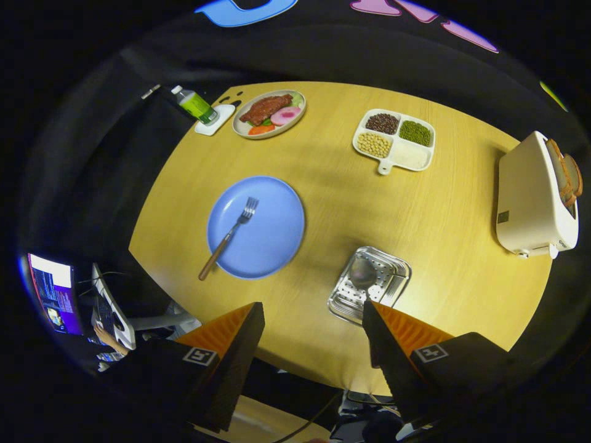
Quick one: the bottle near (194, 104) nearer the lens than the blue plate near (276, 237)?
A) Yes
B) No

B

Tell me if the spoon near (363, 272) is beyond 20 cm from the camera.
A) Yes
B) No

A

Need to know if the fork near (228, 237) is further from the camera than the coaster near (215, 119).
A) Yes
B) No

B

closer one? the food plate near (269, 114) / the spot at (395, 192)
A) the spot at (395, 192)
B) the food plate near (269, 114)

A

